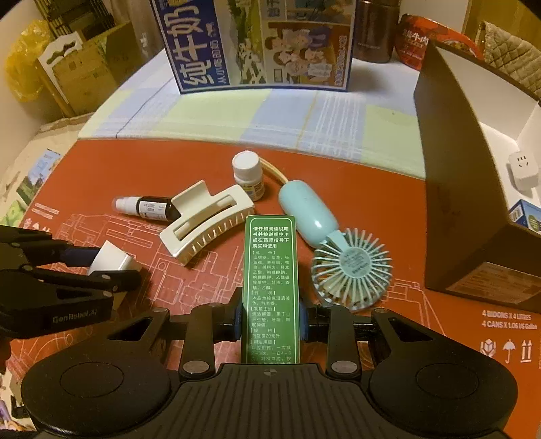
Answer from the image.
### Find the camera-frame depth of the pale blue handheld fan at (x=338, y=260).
17.9 centimetres

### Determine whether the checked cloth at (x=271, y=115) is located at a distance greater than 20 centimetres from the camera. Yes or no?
yes

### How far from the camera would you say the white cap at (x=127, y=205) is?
23.8 centimetres

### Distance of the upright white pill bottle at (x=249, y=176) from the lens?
22.2 centimetres

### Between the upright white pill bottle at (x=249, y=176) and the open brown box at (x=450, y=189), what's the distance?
18.3 centimetres

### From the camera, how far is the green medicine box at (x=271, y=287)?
11.9 centimetres

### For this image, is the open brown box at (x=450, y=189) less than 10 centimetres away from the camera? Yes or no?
no

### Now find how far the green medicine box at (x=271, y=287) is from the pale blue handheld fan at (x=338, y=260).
7.8 centimetres

